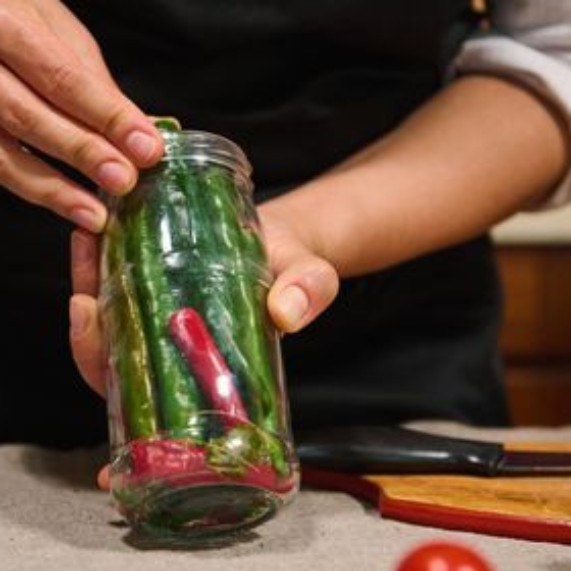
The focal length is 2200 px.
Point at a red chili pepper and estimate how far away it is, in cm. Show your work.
Position in the image: (192, 468)
Edge pixels: (131, 457), (292, 484)
Apparent span = √((292 - 131)² + (484 - 457)²) = 163 px
Real span ≈ 6.8 cm
Depth = focal length × real span / apparent span = 2200 × 6.8 / 163 = 91.8 cm
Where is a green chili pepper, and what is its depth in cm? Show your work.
Position in the image: (241, 292)
Edge pixels: (213, 166), (274, 431)
Apparent span = √((274 - 213)² + (431 - 166)²) = 272 px
Real span ≈ 11.9 cm
Depth = focal length × real span / apparent span = 2200 × 11.9 / 272 = 96.2 cm
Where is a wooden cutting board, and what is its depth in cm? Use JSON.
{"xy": [494, 500], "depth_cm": 99.7}
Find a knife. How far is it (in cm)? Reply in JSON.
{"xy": [437, 455], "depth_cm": 105.4}
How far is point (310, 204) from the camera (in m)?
1.131
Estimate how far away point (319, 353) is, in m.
1.258
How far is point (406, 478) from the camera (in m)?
1.039
